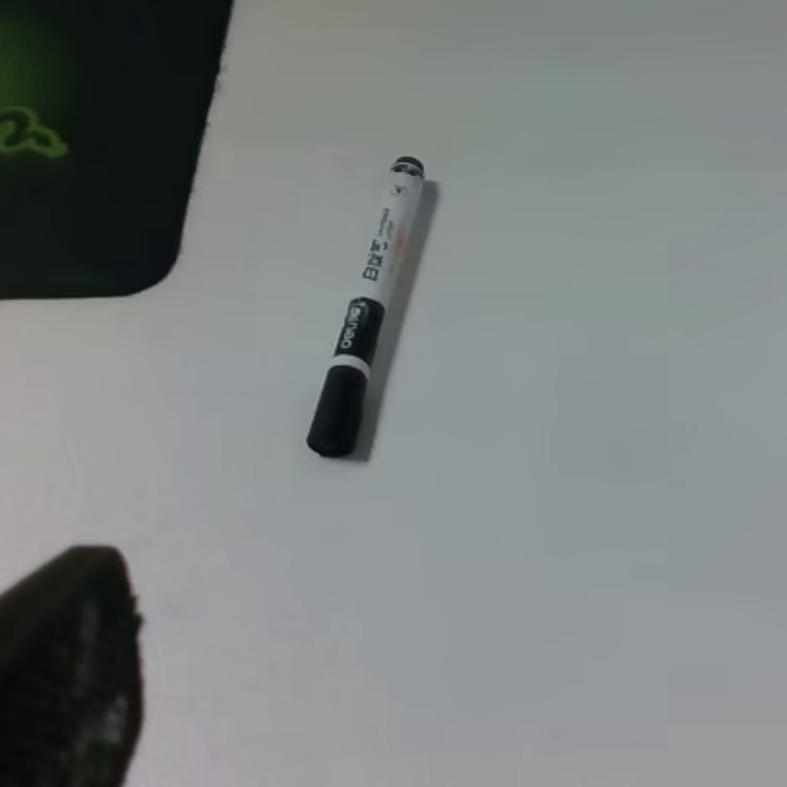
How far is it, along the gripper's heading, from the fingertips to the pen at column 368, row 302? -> 0.315 m.
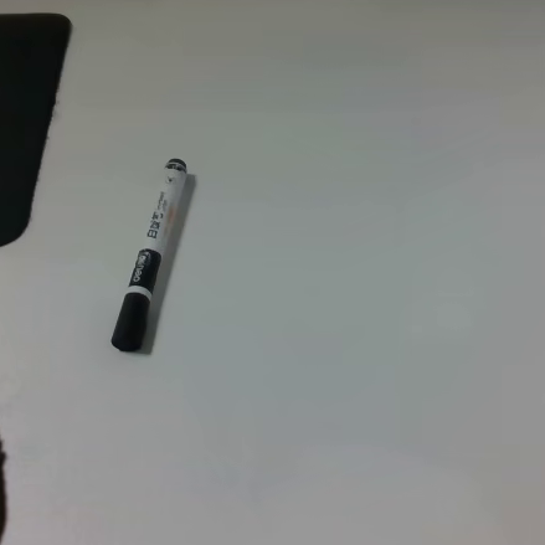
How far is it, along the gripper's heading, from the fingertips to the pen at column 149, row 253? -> 0.314 m.
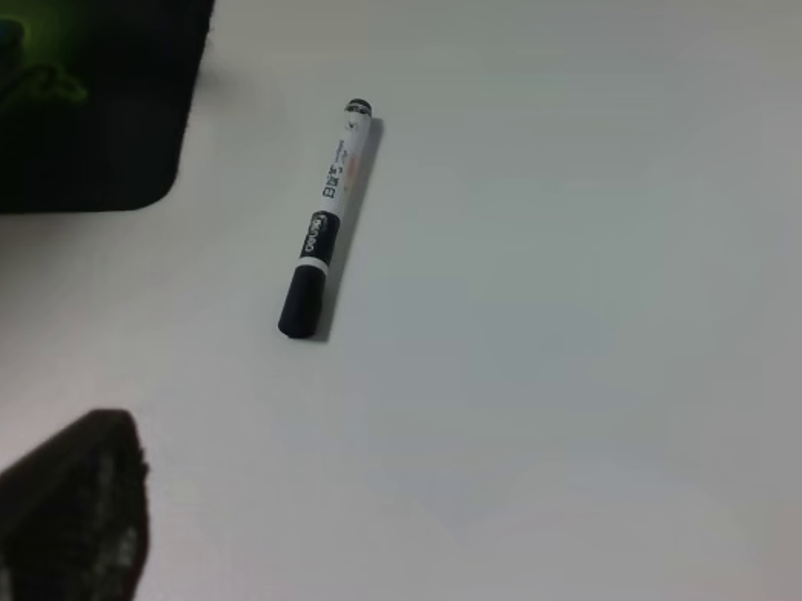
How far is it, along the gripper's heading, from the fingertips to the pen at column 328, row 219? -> 0.313 m.
